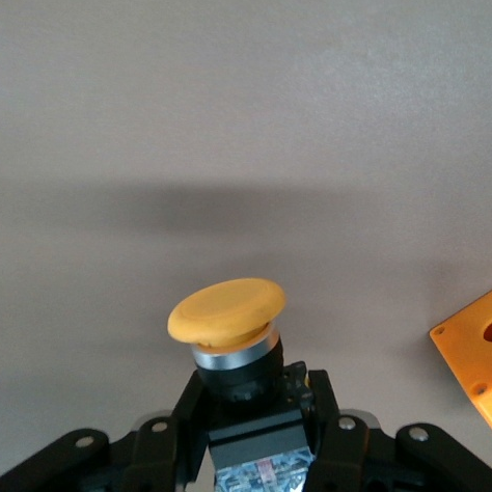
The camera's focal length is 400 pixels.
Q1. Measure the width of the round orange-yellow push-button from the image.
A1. About 1.6 inches across.

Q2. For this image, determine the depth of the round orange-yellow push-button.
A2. That's 4.9 inches.

